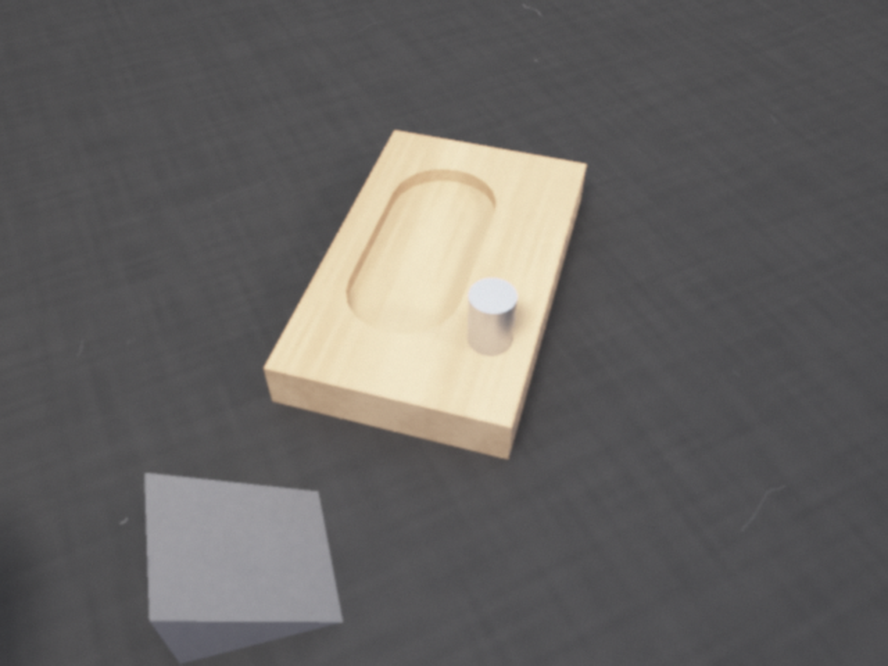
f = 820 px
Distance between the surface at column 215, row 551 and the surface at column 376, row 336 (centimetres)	9
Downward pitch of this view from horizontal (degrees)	49
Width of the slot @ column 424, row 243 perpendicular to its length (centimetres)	4
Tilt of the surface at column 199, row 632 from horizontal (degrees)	90
